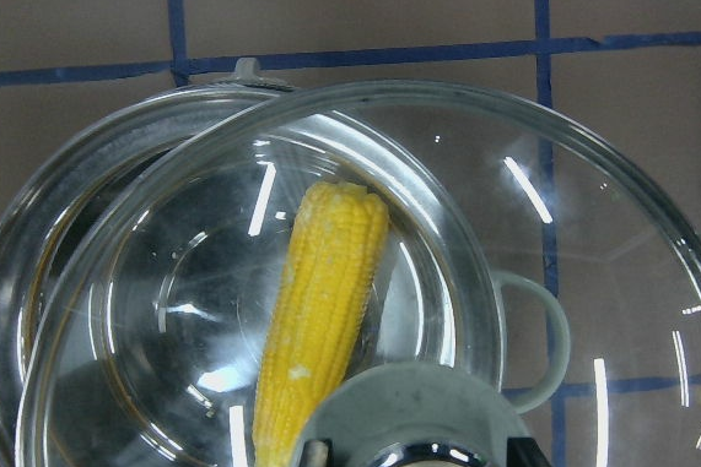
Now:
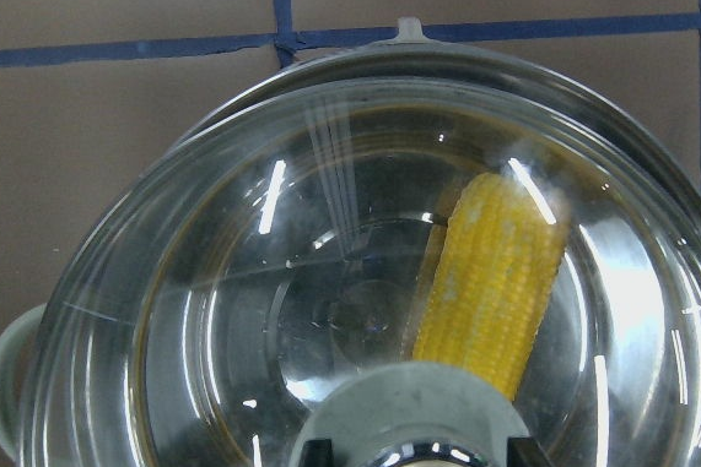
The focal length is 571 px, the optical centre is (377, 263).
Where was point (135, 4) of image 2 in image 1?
[51, 36]
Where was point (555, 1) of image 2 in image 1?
[411, 32]
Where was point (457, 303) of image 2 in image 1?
[297, 288]
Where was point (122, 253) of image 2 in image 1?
[8, 249]
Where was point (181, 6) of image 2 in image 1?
[90, 38]
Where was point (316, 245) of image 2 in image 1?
[195, 241]
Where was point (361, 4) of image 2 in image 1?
[244, 35]
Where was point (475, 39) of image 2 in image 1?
[343, 65]
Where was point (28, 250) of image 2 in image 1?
out of view
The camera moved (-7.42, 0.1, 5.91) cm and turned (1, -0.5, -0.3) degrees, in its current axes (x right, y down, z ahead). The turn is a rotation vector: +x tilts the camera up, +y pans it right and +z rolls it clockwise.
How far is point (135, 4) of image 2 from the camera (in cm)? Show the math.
Match in image 1: (51, 36)
Lens distortion: small
Without the rotation = (51, 36) rotated by (-1, 0.5, 0.3) degrees = (61, 47)
Disparity in x = 61 - 135 = -74 px
Pixels from centre = 61 - 377 = -316 px
Depth = (focal length · move right - pixels from centre · move ahead) / disparity = (571 · (-7.42) - (-316) · 5.91) / (-74) = (-4236.82 - (-1867.56)) / (-74) = -2369.26 / (-74) = 32.0 cm
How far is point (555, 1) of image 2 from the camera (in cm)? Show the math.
Match in image 1: (411, 32)
Lens distortion: small
Without the rotation = (411, 32) rotated by (-1, 0.5, 0.3) degrees = (417, 44)
Disparity in x = 417 - 555 = -138 px
Pixels from centre = 417 - 377 = 40 px
Depth = (focal length · move right - pixels from centre · move ahead) / disparity = (571 · (-7.42) - 40 · 5.91) / (-138) = (-4236.82 - 236.4) / (-138) = -4473.22 / (-138) = 32.4 cm
